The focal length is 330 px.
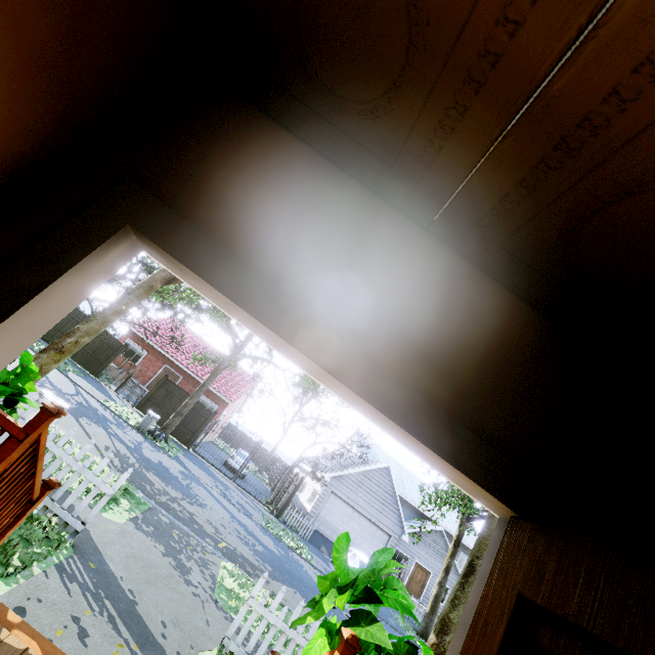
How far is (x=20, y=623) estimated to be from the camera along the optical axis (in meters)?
2.31

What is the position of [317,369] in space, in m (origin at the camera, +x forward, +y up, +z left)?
(1.01, -0.13, 0.03)

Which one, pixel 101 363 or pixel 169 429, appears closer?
pixel 169 429

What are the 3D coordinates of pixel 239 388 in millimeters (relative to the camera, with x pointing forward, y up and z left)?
(27875, -5183, 7448)

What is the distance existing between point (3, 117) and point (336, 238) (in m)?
0.91

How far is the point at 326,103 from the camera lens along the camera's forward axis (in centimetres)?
109

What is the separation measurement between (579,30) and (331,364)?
3.00 feet

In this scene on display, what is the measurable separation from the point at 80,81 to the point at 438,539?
33356 mm

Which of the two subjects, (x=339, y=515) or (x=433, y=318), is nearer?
(x=433, y=318)

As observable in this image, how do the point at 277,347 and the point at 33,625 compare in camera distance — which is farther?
the point at 33,625

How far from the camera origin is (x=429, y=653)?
355 centimetres

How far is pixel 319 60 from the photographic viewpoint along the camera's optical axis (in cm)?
99

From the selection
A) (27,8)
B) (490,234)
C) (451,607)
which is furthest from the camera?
(451,607)

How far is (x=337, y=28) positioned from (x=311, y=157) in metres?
0.39

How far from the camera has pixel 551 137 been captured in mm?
804

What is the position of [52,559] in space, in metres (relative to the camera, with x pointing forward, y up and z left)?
(4.36, -3.09, 3.66)

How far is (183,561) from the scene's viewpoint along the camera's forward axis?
6.91m

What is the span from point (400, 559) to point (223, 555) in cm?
2255

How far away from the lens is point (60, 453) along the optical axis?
17.3ft

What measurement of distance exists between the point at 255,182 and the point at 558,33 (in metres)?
0.87

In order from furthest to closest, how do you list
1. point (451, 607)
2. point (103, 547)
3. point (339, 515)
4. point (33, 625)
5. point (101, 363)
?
1. point (339, 515)
2. point (101, 363)
3. point (451, 607)
4. point (103, 547)
5. point (33, 625)

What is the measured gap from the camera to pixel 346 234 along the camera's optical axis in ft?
3.79

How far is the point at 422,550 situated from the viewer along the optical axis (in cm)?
2653
